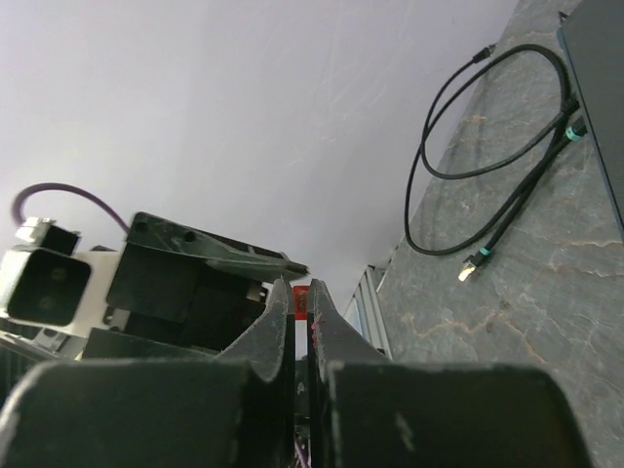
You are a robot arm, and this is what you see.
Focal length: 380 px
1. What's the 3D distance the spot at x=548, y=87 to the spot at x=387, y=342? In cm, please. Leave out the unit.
38.0
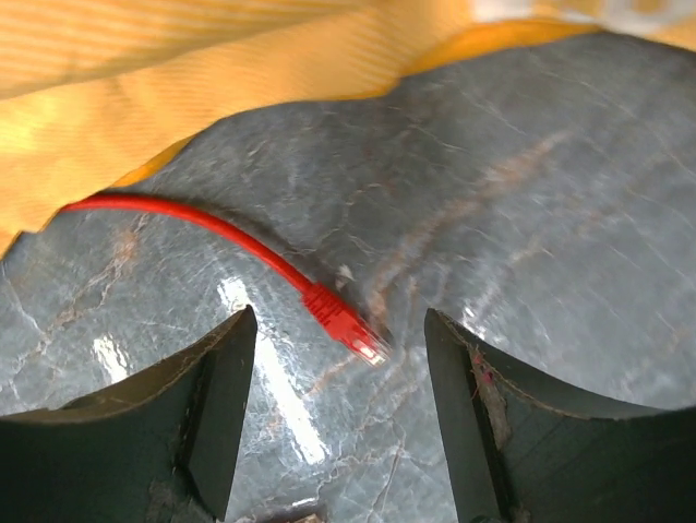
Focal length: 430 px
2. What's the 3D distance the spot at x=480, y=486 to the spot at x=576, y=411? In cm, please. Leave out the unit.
3.6
